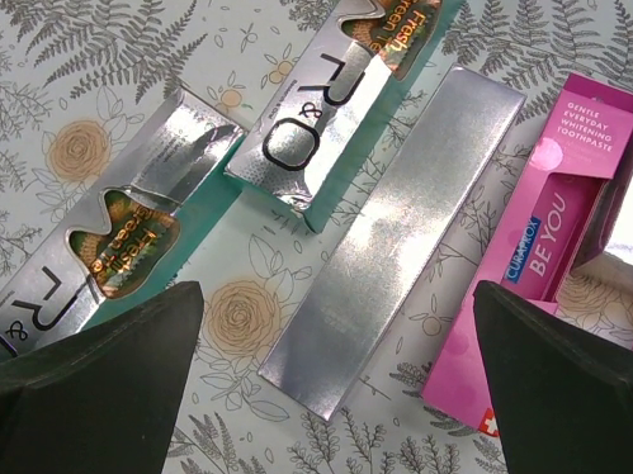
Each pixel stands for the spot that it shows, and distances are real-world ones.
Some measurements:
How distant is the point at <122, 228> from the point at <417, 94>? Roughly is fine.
I'd say 17 centimetres.
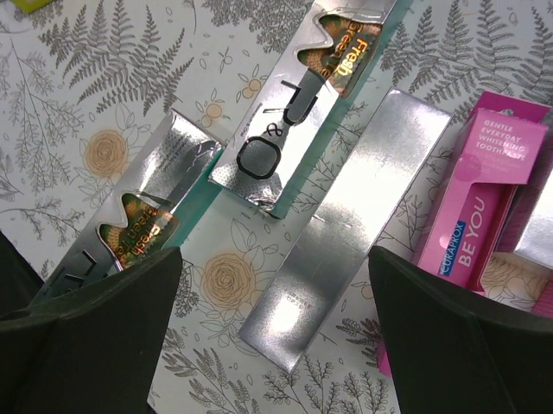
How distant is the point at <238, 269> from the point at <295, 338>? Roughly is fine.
I'd say 7 centimetres.
